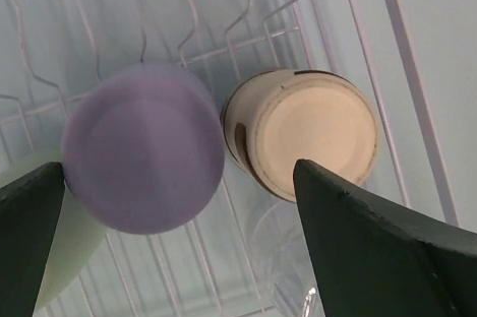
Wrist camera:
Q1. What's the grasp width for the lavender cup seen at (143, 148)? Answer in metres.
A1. 0.06

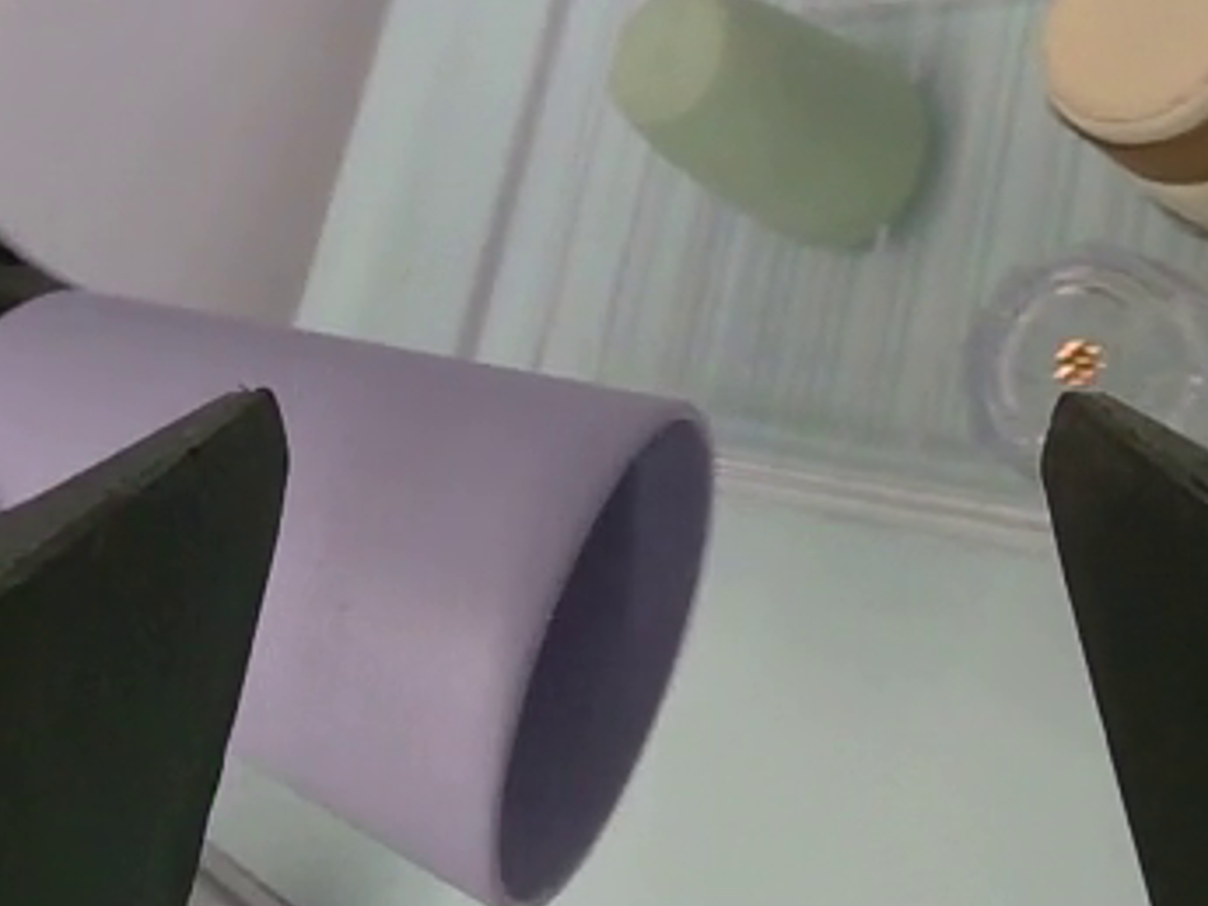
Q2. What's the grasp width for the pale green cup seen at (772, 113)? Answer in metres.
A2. 0.07

